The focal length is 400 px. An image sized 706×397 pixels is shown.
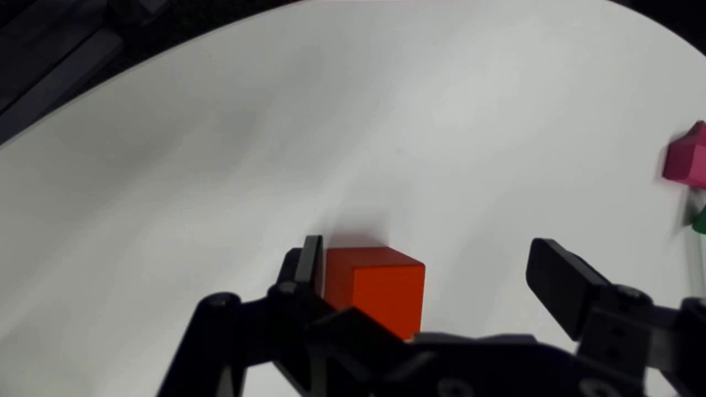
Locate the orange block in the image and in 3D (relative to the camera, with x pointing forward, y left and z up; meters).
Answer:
[383,292], at (0.245, -0.018, -0.056)

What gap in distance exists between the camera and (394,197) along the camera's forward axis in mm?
290

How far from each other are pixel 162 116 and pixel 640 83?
40.6 centimetres

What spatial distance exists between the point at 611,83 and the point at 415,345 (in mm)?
372

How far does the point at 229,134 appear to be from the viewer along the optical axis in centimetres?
24.1

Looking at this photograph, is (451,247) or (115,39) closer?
(451,247)

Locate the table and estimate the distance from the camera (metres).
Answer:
(468, 133), 0.308 metres

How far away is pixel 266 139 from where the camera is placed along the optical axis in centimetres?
25.0

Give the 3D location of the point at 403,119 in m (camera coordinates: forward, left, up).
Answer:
(0.285, -0.035, 0.057)

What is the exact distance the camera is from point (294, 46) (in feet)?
0.816

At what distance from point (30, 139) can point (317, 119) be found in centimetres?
15.3

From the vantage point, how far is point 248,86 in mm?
242

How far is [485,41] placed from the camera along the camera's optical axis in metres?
0.302

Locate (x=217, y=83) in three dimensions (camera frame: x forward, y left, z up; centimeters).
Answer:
(23.5, 7.9, 6.8)

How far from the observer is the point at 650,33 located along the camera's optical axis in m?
0.371

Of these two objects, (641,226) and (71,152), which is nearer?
(71,152)

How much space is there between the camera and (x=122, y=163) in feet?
0.730

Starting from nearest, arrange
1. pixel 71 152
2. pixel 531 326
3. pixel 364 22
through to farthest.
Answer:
pixel 71 152 → pixel 364 22 → pixel 531 326

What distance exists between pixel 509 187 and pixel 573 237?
92 millimetres
